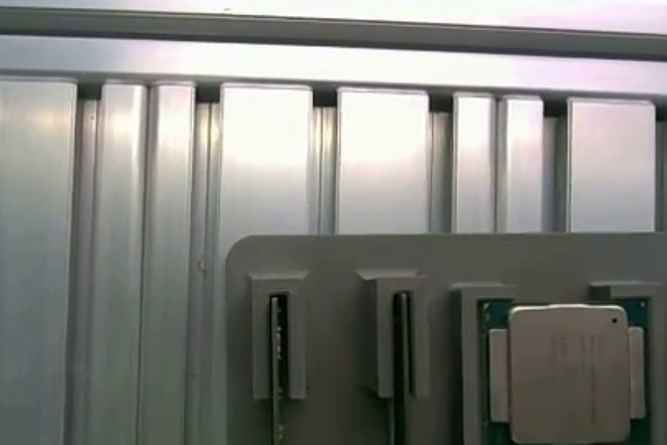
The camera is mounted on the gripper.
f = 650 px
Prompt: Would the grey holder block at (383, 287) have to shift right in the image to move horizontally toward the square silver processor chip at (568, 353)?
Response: yes

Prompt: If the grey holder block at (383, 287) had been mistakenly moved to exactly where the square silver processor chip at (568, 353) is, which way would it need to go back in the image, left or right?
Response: left

